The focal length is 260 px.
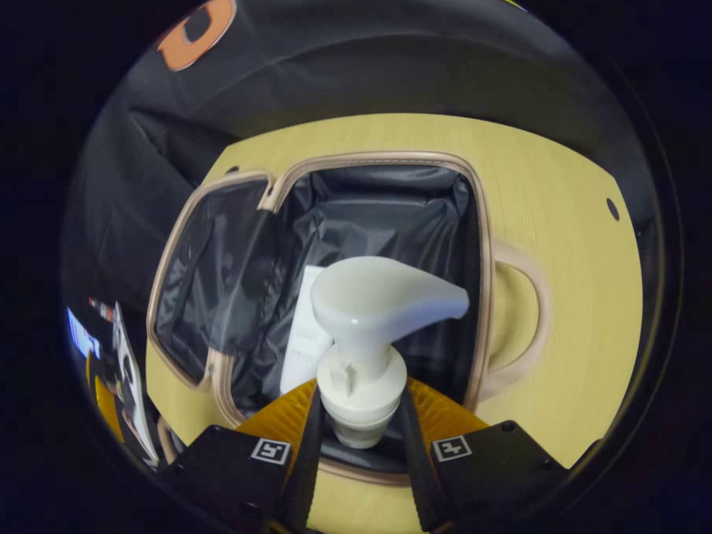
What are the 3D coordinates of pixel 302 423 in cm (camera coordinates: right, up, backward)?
(-2.4, -7.8, -8.7)

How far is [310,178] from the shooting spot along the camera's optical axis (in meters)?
0.288

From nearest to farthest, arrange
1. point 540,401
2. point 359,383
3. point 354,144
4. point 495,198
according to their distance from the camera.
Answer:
point 359,383 < point 540,401 < point 495,198 < point 354,144

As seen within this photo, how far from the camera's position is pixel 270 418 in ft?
0.287

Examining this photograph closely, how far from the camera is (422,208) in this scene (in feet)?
0.932

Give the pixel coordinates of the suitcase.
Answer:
(485, 238)

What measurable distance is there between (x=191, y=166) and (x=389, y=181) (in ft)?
1.494

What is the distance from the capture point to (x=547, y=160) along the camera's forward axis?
11.04 inches

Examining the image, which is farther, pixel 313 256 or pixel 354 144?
pixel 354 144

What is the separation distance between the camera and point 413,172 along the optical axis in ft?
0.856

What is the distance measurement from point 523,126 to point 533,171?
0.147m

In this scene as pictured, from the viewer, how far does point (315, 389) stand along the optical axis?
12.0 centimetres

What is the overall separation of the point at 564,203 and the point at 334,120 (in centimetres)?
44.7

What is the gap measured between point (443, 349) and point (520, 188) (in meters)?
0.269

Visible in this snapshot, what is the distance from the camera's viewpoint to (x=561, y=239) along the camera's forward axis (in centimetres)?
24.0

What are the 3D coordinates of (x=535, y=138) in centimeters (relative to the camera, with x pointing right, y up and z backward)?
(32.7, 26.7, -29.9)

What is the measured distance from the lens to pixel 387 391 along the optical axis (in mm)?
97

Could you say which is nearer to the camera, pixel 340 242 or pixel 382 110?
pixel 340 242
